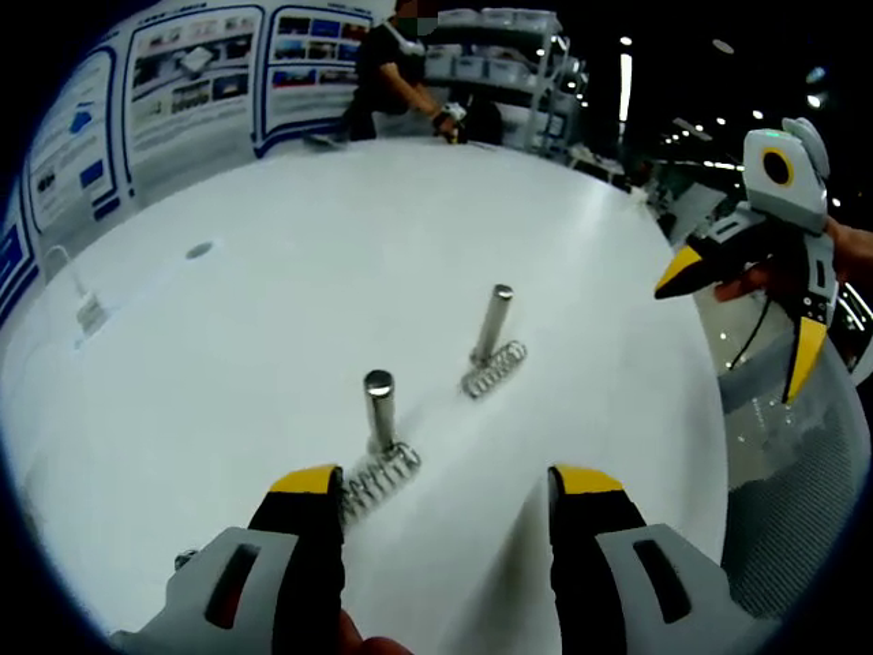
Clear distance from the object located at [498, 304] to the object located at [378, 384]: 3.0 inches
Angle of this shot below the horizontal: 42°
